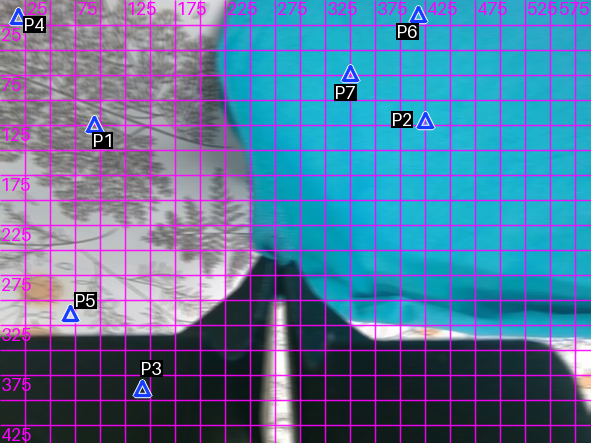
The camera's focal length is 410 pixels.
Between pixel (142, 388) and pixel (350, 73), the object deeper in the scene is pixel (350, 73).
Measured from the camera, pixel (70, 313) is 21.8 centimeters away.
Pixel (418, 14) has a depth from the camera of 17.1 centimeters.
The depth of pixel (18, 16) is 15.5 centimeters.
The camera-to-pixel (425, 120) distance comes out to 19.4 centimeters.
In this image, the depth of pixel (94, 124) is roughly 17.6 centimeters.
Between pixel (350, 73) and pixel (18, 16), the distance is 13.6 centimeters.
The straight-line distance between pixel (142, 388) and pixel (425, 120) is 18.9 centimeters.
